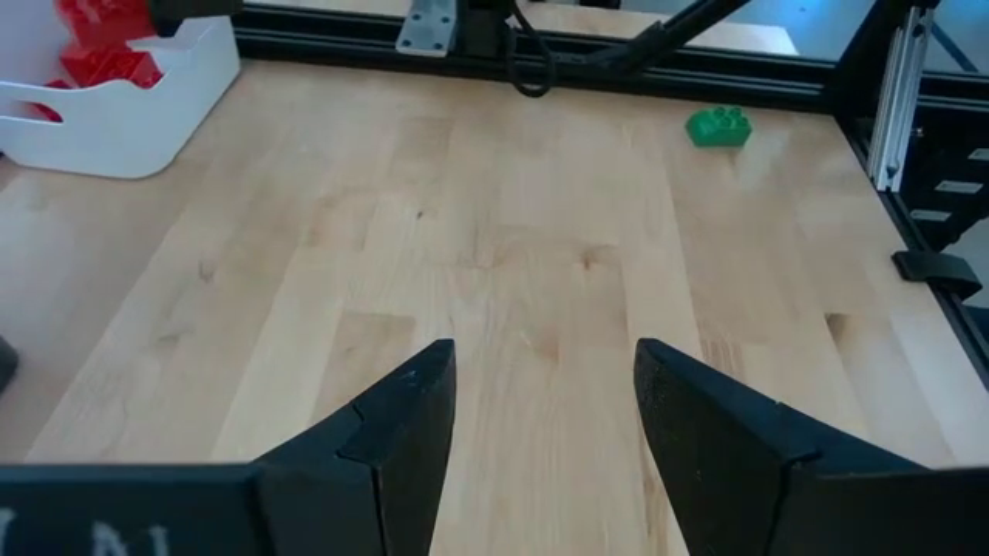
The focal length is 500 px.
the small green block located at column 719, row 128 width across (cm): 3.5
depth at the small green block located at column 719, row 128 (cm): 43.8
